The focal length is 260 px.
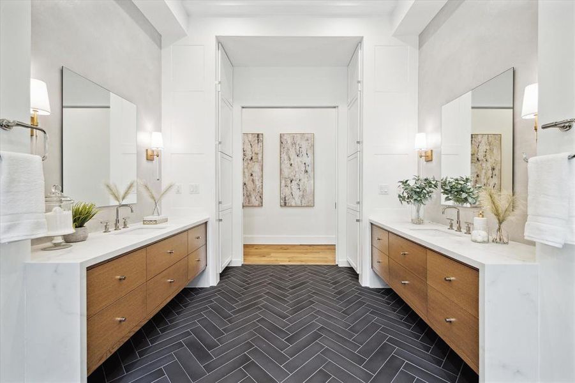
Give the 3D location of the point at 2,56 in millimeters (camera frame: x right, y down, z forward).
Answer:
(-1280, -607, 1167)

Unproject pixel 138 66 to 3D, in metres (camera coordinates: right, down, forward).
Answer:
(-1.51, -1.26, 2.63)

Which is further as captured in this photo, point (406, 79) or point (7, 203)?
point (406, 79)

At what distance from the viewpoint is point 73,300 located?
3.98 ft

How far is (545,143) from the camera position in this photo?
1.26m

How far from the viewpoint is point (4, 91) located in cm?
117

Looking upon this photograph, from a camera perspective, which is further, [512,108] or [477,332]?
[512,108]

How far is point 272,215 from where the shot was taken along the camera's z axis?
535 centimetres

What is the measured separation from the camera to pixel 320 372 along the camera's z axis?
1.61 meters

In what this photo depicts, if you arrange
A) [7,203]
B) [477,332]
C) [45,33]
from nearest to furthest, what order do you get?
[7,203] < [477,332] < [45,33]

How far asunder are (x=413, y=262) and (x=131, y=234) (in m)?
2.20

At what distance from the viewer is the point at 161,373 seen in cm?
160

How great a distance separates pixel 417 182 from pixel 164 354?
105 inches

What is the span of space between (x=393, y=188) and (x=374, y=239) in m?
0.65

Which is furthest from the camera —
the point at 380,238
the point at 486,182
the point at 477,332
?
the point at 380,238

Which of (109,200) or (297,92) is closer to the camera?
(109,200)

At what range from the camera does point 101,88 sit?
211cm

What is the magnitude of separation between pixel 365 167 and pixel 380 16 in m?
1.77

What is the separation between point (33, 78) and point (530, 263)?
293cm

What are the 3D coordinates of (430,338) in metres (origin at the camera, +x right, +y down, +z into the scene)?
(1.08, 1.12, 1.97)

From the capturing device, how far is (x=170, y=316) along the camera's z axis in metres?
2.32

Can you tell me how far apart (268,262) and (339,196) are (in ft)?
4.80

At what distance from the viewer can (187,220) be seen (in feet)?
9.02
